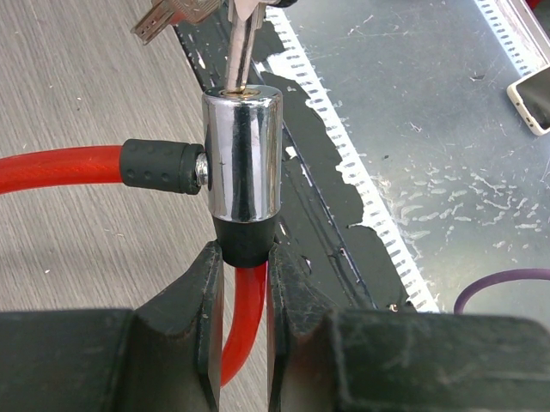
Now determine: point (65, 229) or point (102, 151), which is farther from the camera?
point (65, 229)
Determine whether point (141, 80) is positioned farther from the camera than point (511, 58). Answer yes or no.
no
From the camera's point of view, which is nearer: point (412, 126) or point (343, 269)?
point (343, 269)
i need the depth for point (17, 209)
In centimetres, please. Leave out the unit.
25.9
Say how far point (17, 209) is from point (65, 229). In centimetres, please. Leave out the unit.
3.7
